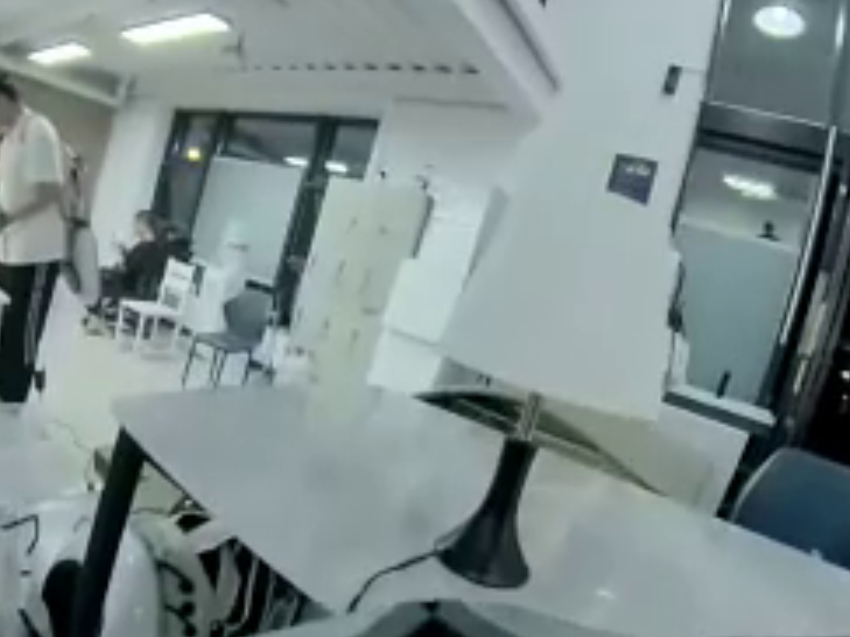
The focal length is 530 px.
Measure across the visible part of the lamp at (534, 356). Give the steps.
Actual size ≈ 18.5 cm
Opposite edges: (444, 347), (663, 369)
Size in the image = √((663 - 444)² + (369 - 347)²) = 220 px
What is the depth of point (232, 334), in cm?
402.7
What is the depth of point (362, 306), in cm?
377.1
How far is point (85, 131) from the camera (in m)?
4.868
